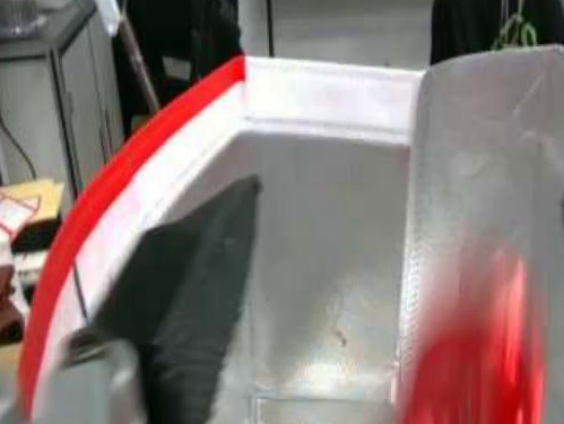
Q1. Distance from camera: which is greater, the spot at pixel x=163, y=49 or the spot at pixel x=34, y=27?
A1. The spot at pixel x=163, y=49.

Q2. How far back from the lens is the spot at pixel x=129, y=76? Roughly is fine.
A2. 265 cm.

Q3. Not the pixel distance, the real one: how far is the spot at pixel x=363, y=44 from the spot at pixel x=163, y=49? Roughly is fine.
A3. 93 cm.

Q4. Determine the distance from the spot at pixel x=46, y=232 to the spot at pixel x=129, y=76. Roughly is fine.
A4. 162 cm.

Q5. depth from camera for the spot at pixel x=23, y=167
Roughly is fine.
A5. 161 cm.

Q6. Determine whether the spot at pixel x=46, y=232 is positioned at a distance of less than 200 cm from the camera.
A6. Yes.

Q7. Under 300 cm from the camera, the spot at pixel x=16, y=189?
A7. Yes.

